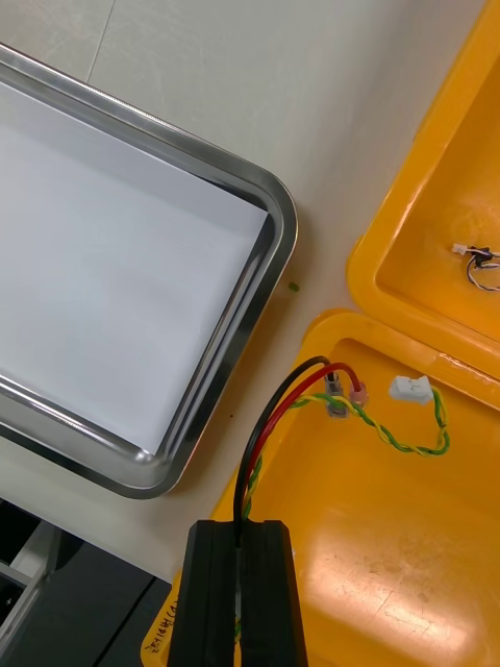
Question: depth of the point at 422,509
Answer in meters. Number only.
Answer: 0.317

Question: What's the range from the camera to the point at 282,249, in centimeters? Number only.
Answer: 26.2

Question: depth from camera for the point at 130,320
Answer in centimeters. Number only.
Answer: 31.3

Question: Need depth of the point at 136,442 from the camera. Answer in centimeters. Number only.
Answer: 33.3

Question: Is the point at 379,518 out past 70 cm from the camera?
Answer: No.

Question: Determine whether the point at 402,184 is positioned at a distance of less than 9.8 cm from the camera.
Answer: No.

